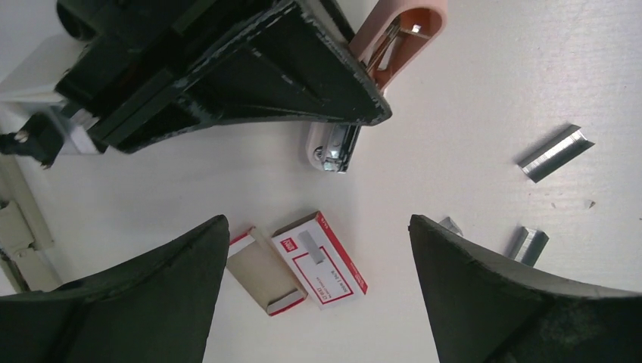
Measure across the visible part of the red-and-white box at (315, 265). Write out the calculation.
Actual span ~ 4.0 cm
Opposite edges: (297, 277), (343, 248)
Span in pixels = sqrt((343 - 297)**2 + (277 - 248)**2) = 54 px
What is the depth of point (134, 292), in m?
0.073
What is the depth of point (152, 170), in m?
0.240
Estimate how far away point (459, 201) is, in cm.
20.3
